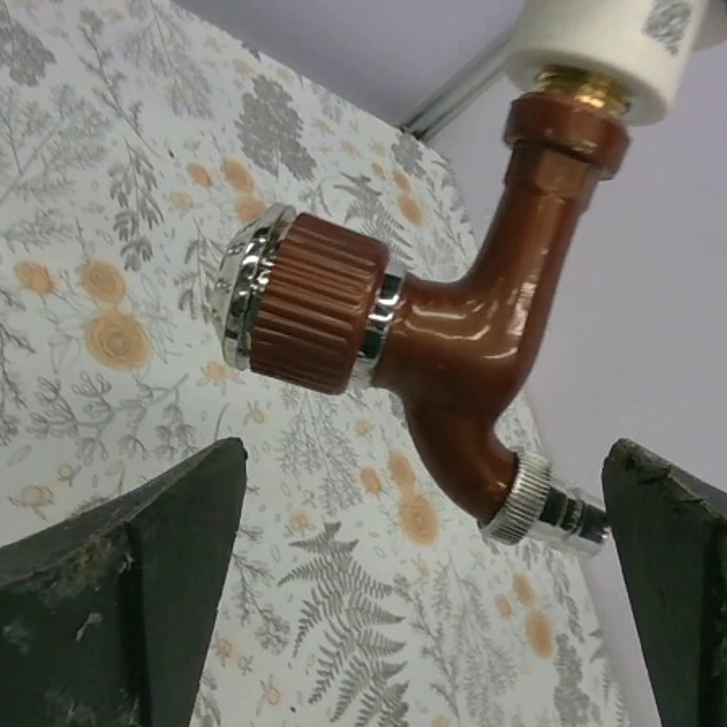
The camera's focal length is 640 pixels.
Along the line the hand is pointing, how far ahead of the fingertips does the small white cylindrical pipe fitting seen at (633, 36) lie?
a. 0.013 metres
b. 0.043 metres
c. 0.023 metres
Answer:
b
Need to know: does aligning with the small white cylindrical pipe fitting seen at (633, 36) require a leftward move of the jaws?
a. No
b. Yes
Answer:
a
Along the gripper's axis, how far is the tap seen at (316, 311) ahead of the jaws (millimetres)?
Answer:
8 millimetres
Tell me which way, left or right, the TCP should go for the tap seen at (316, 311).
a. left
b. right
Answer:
a
